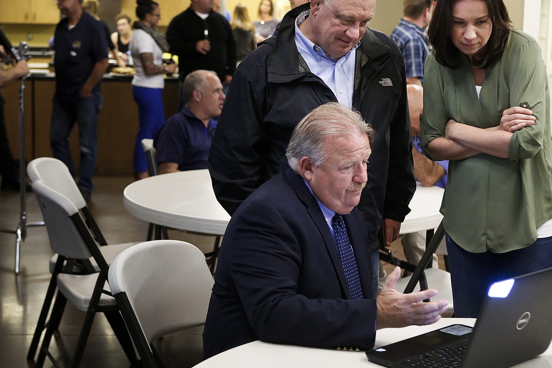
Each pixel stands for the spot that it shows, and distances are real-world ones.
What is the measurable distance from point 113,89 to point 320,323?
6.73 m

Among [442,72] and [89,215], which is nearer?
[442,72]

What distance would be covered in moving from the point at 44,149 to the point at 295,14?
6.20m

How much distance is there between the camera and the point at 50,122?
7033 millimetres

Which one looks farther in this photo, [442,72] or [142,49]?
[142,49]

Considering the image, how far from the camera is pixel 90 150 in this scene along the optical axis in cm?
646

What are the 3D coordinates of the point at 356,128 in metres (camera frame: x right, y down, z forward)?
(0.20, -0.14, 1.71)

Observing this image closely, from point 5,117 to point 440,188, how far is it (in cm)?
587

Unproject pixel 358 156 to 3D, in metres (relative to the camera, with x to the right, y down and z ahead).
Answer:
(0.20, -0.07, 1.70)

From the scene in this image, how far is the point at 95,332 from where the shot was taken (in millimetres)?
3646

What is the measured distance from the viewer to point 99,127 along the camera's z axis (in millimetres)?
7879

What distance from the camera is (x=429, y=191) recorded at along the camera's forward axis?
3345mm

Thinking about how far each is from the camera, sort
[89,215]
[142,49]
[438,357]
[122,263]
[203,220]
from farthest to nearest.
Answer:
[142,49]
[89,215]
[203,220]
[122,263]
[438,357]

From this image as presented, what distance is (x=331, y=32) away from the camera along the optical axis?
199 cm

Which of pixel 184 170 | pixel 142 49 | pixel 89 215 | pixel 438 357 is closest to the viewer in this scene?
pixel 438 357

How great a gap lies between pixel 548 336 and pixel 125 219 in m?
4.83

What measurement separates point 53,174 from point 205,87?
3.77ft

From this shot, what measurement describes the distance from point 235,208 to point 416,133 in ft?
5.34

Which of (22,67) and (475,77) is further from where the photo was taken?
(22,67)

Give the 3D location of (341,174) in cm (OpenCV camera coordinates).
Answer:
(16, -2, 169)

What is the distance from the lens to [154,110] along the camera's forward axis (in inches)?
277

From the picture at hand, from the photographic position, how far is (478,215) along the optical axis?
2.06m

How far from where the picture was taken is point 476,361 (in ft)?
4.26
